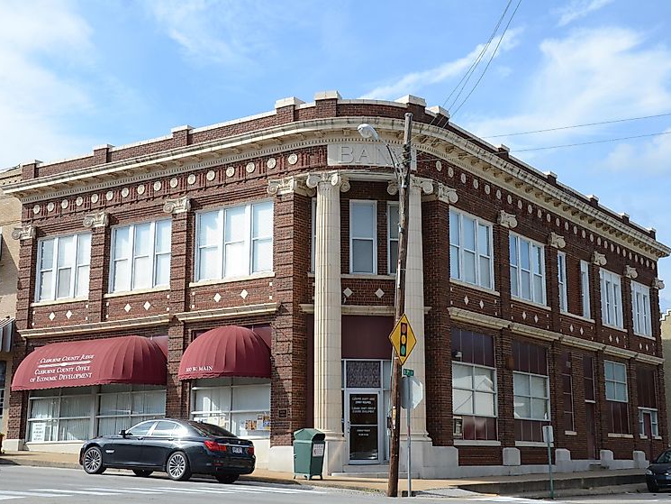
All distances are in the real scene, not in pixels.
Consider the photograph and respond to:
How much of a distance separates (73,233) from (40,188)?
2203mm

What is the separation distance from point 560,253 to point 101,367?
61.9 feet

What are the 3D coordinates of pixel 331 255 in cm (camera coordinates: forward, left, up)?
(2772, 11, -11)

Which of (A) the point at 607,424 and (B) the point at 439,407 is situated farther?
(A) the point at 607,424

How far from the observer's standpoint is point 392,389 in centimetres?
2286

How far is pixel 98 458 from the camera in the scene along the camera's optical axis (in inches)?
946

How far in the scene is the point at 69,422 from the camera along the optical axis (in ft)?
106

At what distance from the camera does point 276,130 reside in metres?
28.5

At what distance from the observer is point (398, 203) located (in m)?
29.2

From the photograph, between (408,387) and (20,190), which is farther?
(20,190)

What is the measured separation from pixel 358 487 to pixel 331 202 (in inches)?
347

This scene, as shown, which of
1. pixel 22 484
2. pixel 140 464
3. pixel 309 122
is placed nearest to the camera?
pixel 22 484

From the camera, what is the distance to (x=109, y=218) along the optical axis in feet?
108

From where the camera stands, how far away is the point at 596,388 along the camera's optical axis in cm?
3908

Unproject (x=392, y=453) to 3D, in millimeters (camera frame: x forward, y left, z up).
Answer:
(22063, -1343, -4775)

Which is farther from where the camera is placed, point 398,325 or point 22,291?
point 22,291

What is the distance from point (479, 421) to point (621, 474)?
253 inches

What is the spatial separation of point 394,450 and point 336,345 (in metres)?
5.61

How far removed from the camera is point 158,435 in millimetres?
23135

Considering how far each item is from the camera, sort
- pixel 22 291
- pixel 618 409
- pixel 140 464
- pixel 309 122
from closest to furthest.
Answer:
pixel 140 464
pixel 309 122
pixel 22 291
pixel 618 409

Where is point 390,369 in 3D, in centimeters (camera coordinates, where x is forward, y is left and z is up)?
(2795, -165, -351)

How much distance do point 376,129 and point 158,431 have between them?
36.4 feet

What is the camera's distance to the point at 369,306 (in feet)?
92.0
